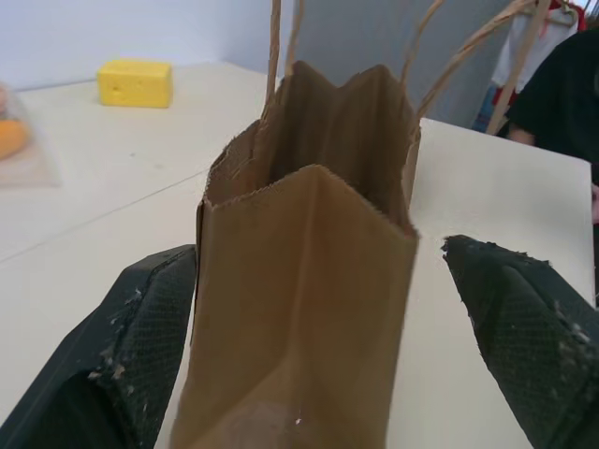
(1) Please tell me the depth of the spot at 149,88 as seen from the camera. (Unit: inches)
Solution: roughly 21.5 inches
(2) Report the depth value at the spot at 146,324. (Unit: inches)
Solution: roughly 2.6 inches
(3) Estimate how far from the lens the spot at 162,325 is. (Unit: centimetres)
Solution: roughly 7.4 centimetres
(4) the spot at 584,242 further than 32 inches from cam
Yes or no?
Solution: no
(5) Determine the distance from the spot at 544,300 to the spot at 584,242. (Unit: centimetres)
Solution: roughly 39.4 centimetres
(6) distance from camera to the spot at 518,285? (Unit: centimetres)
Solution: roughly 7.1 centimetres
